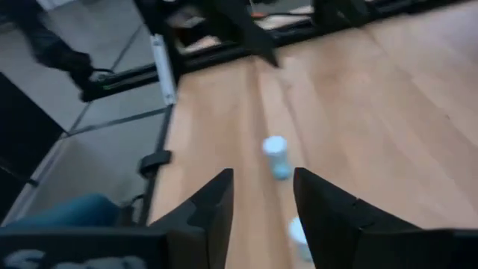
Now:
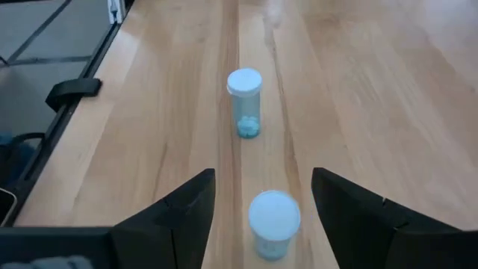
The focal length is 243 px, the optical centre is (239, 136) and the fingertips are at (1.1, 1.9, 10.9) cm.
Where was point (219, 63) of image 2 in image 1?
[252, 126]
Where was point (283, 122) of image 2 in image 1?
[305, 164]
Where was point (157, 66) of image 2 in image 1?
[208, 134]
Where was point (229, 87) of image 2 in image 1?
[264, 151]
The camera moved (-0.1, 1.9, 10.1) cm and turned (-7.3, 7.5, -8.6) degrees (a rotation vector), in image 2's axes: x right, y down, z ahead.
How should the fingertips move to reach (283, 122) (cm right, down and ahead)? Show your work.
Match in image 1: (305, 164)
Lens distortion: small
With the camera's turn undone = (305, 164) rotated by (7.3, -7.5, 8.6) degrees = (269, 140)
Parallax in y = 140 - 122 = 18 px
Pixels from centre = 140 - 136 = 4 px
Depth = (focal length * move down - pixels from centre * move ahead) / parallax = (243 * 1.9 - 4 * 10.1) / 18 = (461.7 - 40.4) / 18 = 421.3 / 18 = 23.4 cm
Right of the camera = (x - centre x) * depth / focal length = (283 - 239) * 23.4 / 243 = 4.2 cm
Down from the camera = (y - centre y) * depth / focal length = (122 - 136) * 23.4 / 243 = -1.3 cm
Offset = (right, down, depth) - fingertips = (4.2, -1.3, 23.4) - (1.1, 1.9, 10.9) = (3.1, -3.2, 12.5) cm
Would the fingertips close on that exact spot? no
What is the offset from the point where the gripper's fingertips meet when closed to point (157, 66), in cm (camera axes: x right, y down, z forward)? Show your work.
Match in image 1: (208, 134)
Lens distortion: small
With the camera's turn undone = (208, 134) rotated by (7.3, -7.5, 8.6) degrees = (178, 95)
Parallax in y = 95 - 66 = 29 px
Pixels from centre = 95 - 136 = -41 px
Depth = (focal length * move down - pixels from centre * move ahead) / parallax = (243 * 1.9 - (-41) * 10.1) / 29 = (461.7 - (-414.1)) / 29 = 875.8 / 29 = 30.2 cm
Right of the camera = (x - centre x) * depth / focal length = (157 - 239) * 30.2 / 243 = -10.2 cm
Down from the camera = (y - centre y) * depth / focal length = (66 - 136) * 30.2 / 243 = -8.7 cm
Offset = (right, down, depth) - fingertips = (-10.2, -8.7, 30.2) - (1.1, 1.9, 10.9) = (-11.3, -10.6, 19.3) cm
Would the fingertips close on that exact spot? no
